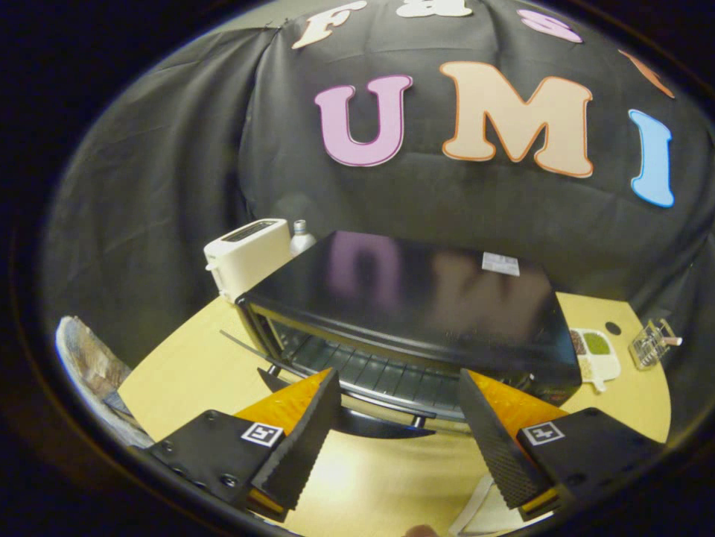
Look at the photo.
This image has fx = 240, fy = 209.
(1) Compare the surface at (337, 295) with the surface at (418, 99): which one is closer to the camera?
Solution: the surface at (337, 295)
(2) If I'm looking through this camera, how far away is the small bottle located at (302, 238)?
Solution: 0.498 meters
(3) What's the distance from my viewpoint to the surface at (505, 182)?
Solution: 0.449 meters
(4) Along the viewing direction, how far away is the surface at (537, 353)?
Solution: 0.141 meters
